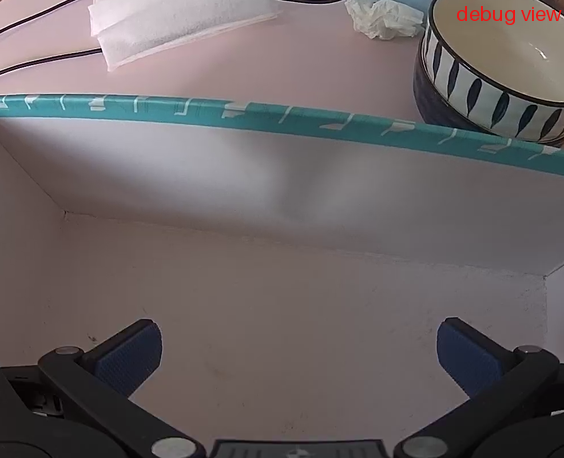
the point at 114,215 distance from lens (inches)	9.5
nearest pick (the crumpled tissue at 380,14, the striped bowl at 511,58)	striped bowl
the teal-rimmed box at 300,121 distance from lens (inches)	5.4
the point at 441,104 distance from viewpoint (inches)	8.7
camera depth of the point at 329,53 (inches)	11.7
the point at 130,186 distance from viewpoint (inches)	7.9
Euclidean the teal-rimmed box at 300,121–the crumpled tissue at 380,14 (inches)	8.1
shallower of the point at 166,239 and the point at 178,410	point at 178,410
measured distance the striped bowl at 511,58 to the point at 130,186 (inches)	9.6
